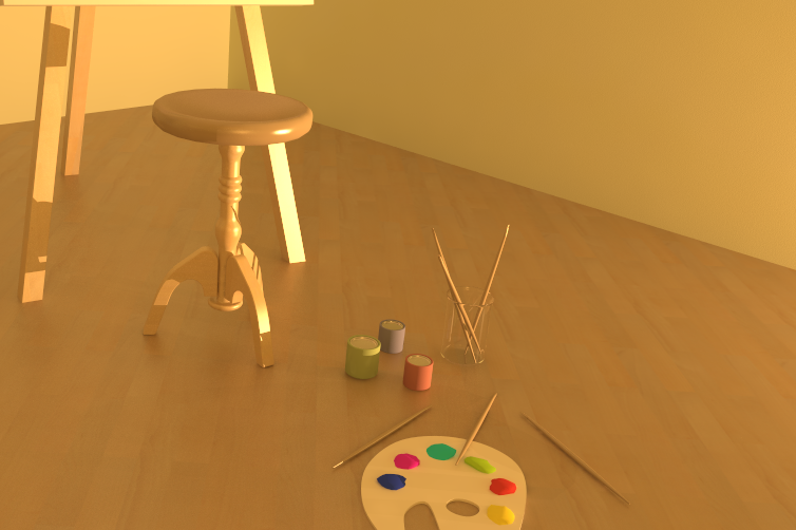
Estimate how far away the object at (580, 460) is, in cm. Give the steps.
Edge pixels: (521, 413), (629, 504)
Physical size ≈ 27.2 cm
Size in the image = √((629 − 521)² + (504 − 413)²) = 141 px
Focal length ≈ 940 px
Depth = focal length × physical size ÷ size in the image = 940 × 27.2 ÷ 141 = 181.3 cm
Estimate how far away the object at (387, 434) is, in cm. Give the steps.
Edge pixels: (333, 468), (430, 406)
Physical size ≈ 22.6 cm
Size in the image = √((430 − 333)² + (468 − 406)²) = 115 px
Depth = focal length × physical size ÷ size in the image = 940 × 22.6 ÷ 115 = 184.7 cm
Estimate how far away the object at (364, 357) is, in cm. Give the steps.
Edge pixels: (362, 335), (363, 379)
Physical size ≈ 9.7 cm
Size in the image = √((363 − 362)² + (379 − 335)²) = 44 px
Depth = focal length × physical size ÷ size in the image = 940 × 9.7 ÷ 44 = 207.2 cm
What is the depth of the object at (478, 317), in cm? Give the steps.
Edge pixels: (471, 287), (464, 364)
Physical size ≈ 17.7 cm
Size in the image = √((471 − 464)² + (364 − 287)²) = 77 px
Depth = focal length × physical size ÷ size in the image = 940 × 17.7 ÷ 77 = 216.1 cm
